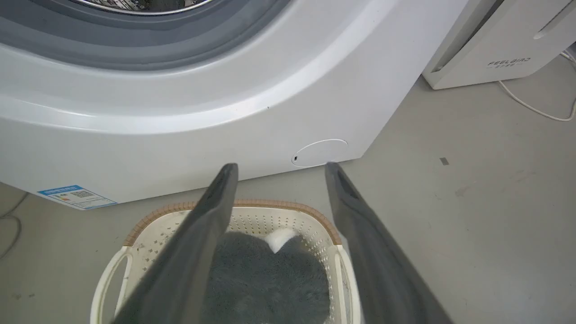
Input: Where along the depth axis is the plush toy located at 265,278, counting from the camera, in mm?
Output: Maybe 314 mm.
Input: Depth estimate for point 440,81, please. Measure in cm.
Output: I'd estimate 59.7 cm.
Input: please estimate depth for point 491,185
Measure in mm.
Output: I'd say 504 mm.
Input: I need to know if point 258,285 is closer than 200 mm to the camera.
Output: no
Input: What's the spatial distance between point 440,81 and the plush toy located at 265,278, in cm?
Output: It's about 66.5 cm.
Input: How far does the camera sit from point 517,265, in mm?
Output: About 416 mm from the camera.
